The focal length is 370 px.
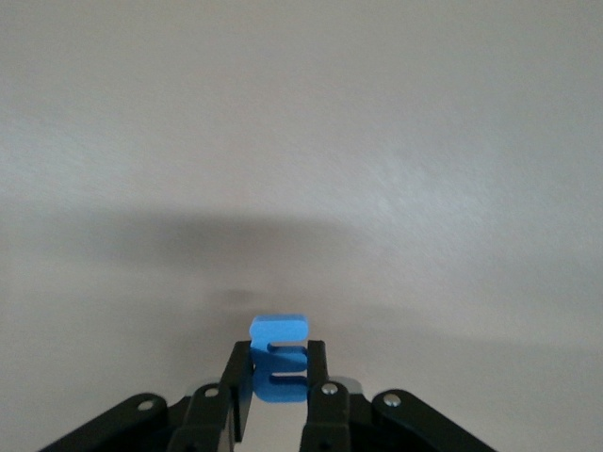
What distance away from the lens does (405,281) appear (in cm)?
21.7

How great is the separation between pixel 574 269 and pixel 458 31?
0.156m

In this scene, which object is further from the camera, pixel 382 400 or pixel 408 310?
pixel 408 310

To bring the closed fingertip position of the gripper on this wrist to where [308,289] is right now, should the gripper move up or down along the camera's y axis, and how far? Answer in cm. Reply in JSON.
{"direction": "up", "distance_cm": 2.2}

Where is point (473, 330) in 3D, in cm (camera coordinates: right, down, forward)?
(10.2, 6.1, 21.7)

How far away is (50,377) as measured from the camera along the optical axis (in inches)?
8.99

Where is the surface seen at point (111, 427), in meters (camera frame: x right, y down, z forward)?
(-0.052, 0.054, 0.098)

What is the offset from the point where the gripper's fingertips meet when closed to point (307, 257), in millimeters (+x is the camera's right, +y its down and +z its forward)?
(13, -42, 56)

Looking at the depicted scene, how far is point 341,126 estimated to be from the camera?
0.216 metres

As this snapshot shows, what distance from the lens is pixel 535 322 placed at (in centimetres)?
21.5

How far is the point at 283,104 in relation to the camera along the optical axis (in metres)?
0.217

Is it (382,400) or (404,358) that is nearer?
(382,400)

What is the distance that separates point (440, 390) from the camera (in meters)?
0.218

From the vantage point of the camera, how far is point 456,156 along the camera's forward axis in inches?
8.43

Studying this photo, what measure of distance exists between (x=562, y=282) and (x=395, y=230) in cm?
10.3

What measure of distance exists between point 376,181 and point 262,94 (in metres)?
0.086

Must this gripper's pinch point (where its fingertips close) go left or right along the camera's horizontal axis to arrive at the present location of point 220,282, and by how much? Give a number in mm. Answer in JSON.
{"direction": "left", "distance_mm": 39}

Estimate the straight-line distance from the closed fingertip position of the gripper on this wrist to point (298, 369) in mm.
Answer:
18

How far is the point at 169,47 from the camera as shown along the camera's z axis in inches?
8.63

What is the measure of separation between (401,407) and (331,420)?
22mm

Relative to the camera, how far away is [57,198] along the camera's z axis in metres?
0.225

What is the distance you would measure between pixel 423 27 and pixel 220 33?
120 mm

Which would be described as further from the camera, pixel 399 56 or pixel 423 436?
pixel 399 56

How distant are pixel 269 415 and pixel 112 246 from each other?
14.3 centimetres

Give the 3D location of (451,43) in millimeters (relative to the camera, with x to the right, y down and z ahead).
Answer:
(87, -108, 212)
